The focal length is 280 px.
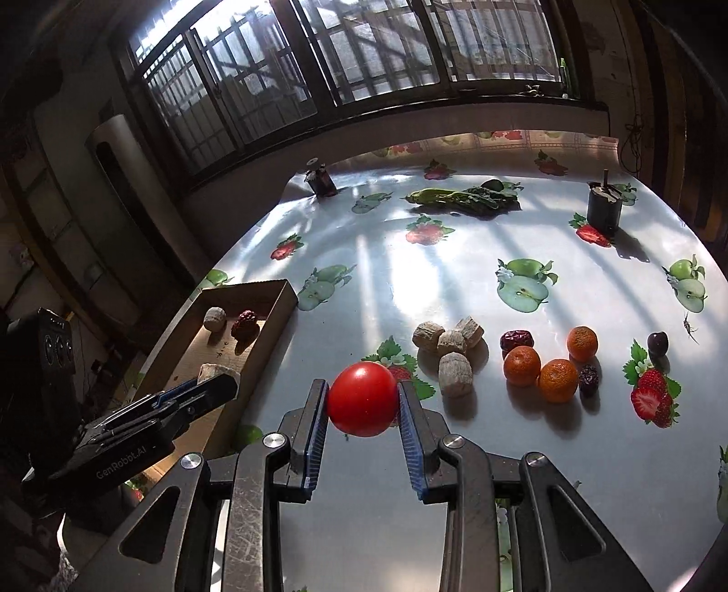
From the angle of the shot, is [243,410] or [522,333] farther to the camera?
[243,410]

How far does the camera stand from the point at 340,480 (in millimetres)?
202

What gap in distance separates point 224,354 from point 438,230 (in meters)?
0.363

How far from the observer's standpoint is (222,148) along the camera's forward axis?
1548 mm

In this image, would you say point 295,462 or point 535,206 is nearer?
point 295,462

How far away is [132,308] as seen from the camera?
1.539 metres

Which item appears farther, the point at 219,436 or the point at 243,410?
the point at 243,410

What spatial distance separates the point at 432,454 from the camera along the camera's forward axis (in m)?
0.074

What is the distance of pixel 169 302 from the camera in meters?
1.391

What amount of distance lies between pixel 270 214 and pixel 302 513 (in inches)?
26.05

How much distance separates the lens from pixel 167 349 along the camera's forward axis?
0.374 metres

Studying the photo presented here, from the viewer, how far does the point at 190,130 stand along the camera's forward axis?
4.811ft

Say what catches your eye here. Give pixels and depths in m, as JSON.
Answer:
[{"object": "red tomato", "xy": [362, 399], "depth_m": 0.108}, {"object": "oranges", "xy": [558, 382], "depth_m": 0.170}]

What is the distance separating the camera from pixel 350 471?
0.673 ft

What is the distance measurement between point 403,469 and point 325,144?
4.671 feet

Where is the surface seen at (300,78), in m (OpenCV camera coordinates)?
(-0.315, -1.262, 1.070)

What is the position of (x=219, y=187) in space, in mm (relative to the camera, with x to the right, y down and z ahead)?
(-926, -841, 1545)

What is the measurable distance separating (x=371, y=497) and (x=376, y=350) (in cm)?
14.6
